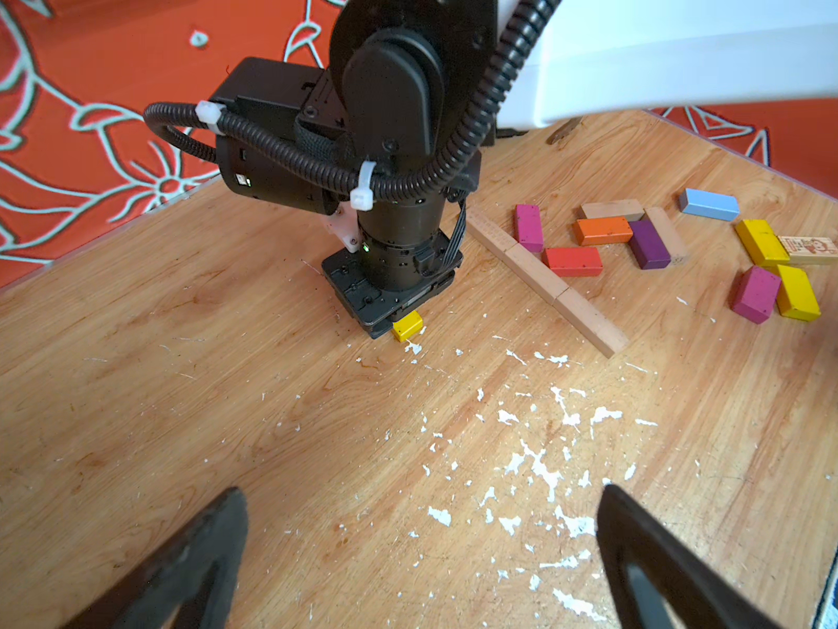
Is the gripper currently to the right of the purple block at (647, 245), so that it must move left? no
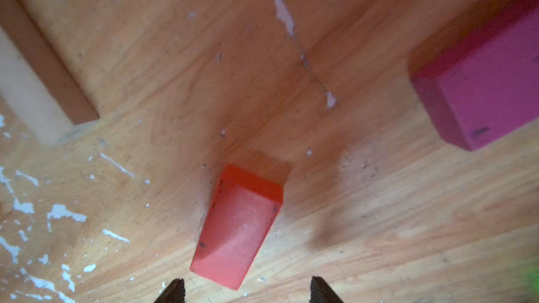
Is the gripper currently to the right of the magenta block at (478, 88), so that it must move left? no
